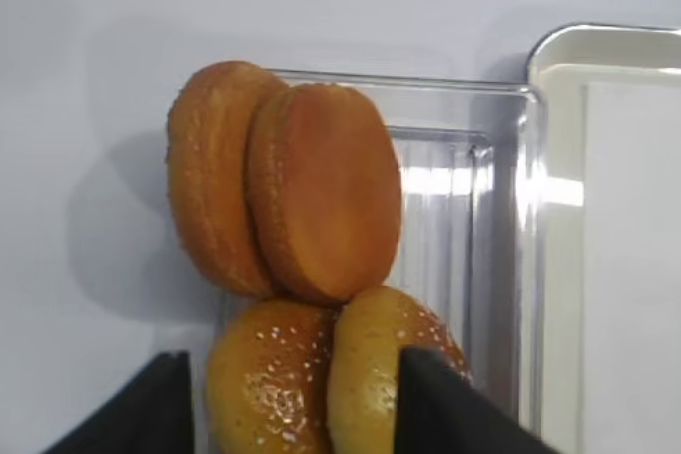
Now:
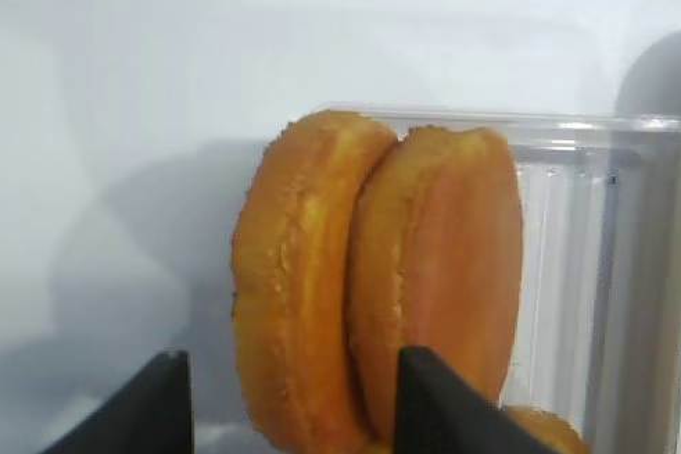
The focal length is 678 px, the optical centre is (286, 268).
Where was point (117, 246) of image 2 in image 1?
[115, 191]
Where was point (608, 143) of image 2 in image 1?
[465, 126]
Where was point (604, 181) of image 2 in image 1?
[465, 154]
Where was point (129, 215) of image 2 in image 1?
[125, 170]
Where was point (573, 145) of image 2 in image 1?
[439, 126]
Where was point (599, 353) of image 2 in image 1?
[471, 281]
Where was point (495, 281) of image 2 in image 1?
[363, 188]
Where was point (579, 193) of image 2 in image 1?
[447, 162]
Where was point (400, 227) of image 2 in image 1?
[275, 115]
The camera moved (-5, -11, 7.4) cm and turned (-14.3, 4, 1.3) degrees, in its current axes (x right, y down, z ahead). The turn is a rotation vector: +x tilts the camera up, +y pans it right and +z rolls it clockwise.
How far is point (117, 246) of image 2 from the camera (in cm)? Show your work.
Match in image 1: (115, 191)
Lens distortion: small
With the camera's turn undone = (115, 191) rotated by (14.3, -4, -1.3) degrees = (47, 12)
Disparity in y = 12 - 246 = -234 px
Pixels from centre = 12 - 268 = -256 px
Depth = (focal length × move down - pixels from centre × move ahead) / disparity = (678 × (-11) - (-256) × 7.4) / (-234) = (-7458 - (-1894.4)) / (-234) = -5563.6 / (-234) = 23.8 cm
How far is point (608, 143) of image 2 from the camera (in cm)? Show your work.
Match in image 1: (465, 126)
Lens distortion: small
With the camera's turn undone = (465, 126) rotated by (14.3, -4, -1.3) degrees = (423, -64)
Disparity in y = -64 - 143 = -207 px
Pixels from centre = -64 - 268 = -332 px
Depth = (focal length × move down - pixels from centre × move ahead) / disparity = (678 × (-11) - (-332) × 7.4) / (-207) = (-7458 - (-2456.8)) / (-207) = -5001.2 / (-207) = 24.2 cm
